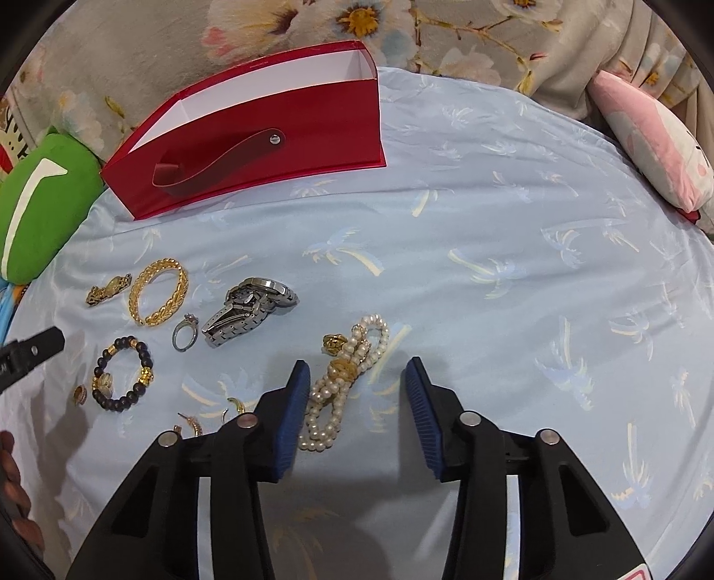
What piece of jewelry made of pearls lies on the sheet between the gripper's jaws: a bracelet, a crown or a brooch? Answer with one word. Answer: Bracelet
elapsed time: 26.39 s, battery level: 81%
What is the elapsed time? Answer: 26.39 s
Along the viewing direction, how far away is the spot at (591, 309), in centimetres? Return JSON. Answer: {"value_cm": 13.3}
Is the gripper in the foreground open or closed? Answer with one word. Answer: Open
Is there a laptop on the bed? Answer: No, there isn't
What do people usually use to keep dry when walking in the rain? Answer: An umbrella
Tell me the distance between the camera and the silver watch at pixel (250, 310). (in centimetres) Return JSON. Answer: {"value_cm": 14.6}
